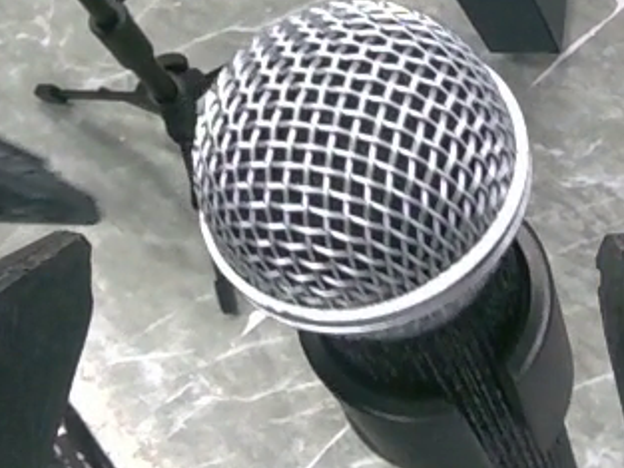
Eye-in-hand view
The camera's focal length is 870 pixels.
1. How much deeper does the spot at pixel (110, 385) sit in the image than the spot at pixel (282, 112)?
roughly 40.4cm
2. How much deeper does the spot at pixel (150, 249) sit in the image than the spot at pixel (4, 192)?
roughly 36.8cm
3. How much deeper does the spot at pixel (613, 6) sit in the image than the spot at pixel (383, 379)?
roughly 36.9cm
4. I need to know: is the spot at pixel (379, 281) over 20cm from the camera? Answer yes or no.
no
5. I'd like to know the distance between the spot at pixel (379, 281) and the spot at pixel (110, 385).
roughly 43.0cm
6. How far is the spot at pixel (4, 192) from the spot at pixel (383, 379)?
roughly 8.1cm
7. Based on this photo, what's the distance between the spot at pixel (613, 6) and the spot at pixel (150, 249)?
roughly 32.6cm
